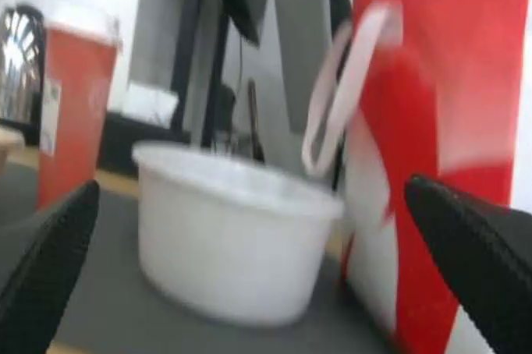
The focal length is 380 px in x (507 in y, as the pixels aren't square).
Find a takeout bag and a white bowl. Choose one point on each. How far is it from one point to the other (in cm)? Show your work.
Takeout bag: pixel (468, 102), depth: about 27.2 cm
White bowl: pixel (231, 231), depth: about 32.4 cm
Difference in the image plane: about 18.8 cm
Depth difference = 32.4 - 27.2 = 5.2 cm
Distance = sqrt(difference in the image plane^2 + depth difference^2) = sqrt(18.8^2 + 5.2^2) = 19.5 cm
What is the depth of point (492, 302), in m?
0.089
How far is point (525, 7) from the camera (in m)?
0.254
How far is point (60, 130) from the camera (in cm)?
42.3
